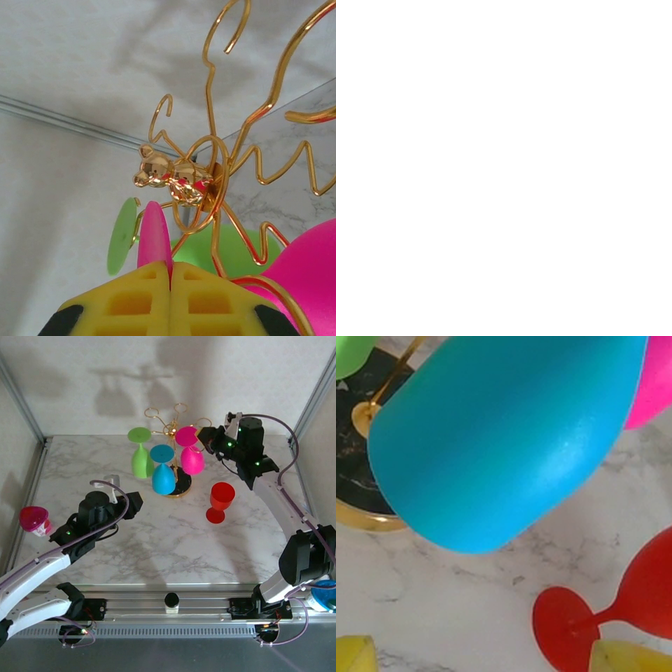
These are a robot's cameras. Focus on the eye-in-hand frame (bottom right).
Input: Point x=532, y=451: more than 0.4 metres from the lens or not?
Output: Nope
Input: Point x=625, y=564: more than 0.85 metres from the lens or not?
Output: Nope
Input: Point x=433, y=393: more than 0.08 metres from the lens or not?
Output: Yep
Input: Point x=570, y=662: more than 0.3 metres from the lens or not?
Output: Yep
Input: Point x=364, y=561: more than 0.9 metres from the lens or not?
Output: Nope
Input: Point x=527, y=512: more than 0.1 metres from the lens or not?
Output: Yep
